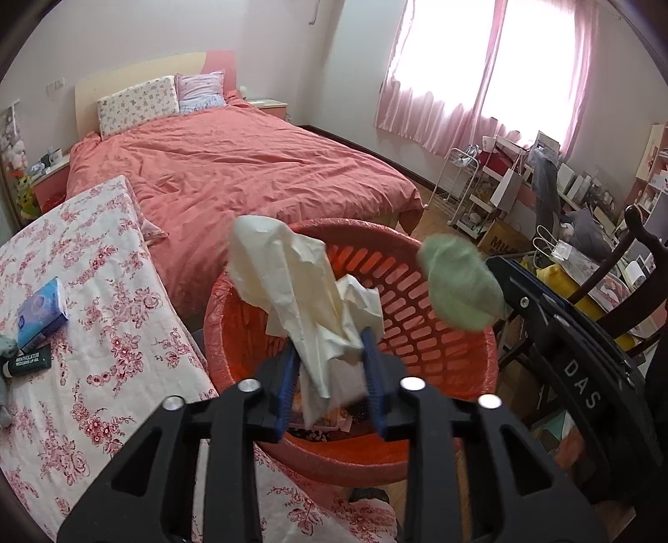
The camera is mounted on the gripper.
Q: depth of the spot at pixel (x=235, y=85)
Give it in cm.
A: 180.4
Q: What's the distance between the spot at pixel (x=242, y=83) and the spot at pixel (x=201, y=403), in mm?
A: 2815
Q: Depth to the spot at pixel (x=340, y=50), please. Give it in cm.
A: 208.0
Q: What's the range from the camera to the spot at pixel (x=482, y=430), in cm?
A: 5.2
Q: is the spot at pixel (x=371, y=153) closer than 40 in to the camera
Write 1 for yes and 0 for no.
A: 0
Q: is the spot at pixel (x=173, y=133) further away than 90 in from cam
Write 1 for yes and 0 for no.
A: 0
